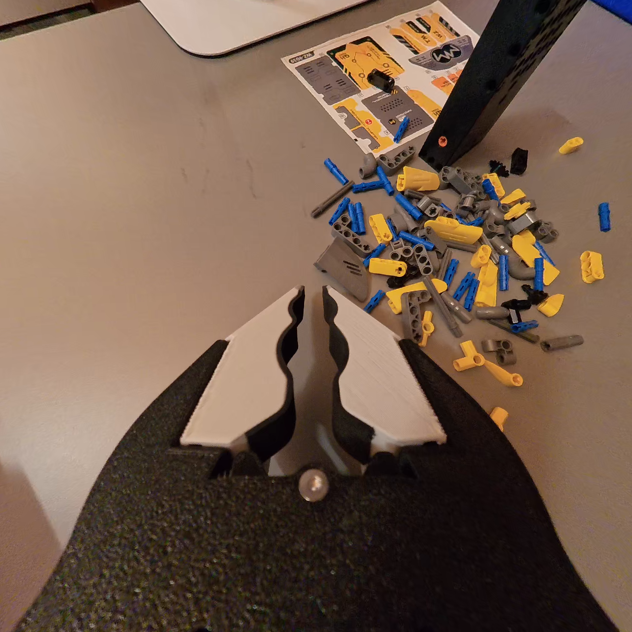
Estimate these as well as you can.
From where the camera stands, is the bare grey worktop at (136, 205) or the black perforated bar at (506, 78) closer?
The black perforated bar sits closer.

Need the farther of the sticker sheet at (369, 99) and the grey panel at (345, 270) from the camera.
Probably the sticker sheet.

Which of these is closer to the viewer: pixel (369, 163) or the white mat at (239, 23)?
pixel (369, 163)

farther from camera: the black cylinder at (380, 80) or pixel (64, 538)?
The black cylinder at (380, 80) sits farther back.

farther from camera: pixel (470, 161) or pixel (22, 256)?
Pixel (470, 161) is further.

